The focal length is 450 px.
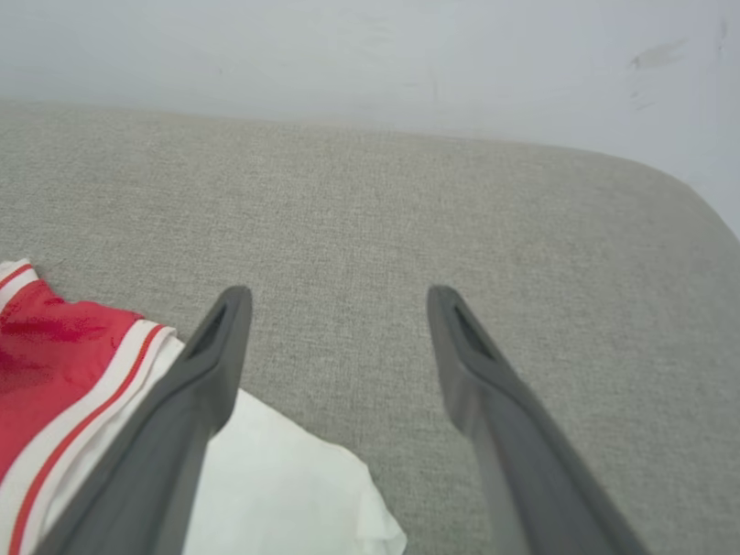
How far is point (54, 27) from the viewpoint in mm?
439

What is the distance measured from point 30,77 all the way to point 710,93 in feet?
2.42

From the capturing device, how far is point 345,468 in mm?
166

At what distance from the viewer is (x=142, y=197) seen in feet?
0.85

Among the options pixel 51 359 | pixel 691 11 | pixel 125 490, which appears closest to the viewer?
pixel 125 490

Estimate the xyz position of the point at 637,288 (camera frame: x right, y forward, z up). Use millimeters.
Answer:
(148, 257, -6)

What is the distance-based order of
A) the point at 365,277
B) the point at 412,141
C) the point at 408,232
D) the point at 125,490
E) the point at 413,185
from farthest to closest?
the point at 412,141
the point at 413,185
the point at 408,232
the point at 365,277
the point at 125,490

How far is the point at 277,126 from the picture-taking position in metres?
0.34

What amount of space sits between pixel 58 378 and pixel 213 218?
0.12m

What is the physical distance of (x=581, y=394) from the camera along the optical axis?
20.7 centimetres

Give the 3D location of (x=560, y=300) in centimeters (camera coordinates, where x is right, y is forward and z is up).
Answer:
(10.0, 24.2, -1.2)

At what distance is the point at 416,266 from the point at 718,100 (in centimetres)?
43.1

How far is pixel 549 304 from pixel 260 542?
176mm

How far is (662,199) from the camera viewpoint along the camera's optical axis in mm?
326

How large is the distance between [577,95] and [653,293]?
297mm

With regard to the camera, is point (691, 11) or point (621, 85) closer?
point (691, 11)

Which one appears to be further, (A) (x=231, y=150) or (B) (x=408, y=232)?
(A) (x=231, y=150)

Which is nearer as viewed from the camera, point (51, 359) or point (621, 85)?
point (51, 359)

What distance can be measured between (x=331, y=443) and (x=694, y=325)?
0.20m

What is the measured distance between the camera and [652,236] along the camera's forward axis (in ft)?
0.95

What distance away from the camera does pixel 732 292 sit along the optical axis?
0.878 feet

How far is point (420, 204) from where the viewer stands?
0.28 meters

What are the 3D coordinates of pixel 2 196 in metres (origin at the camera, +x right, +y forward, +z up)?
(-0.220, 0.247, 0.049)
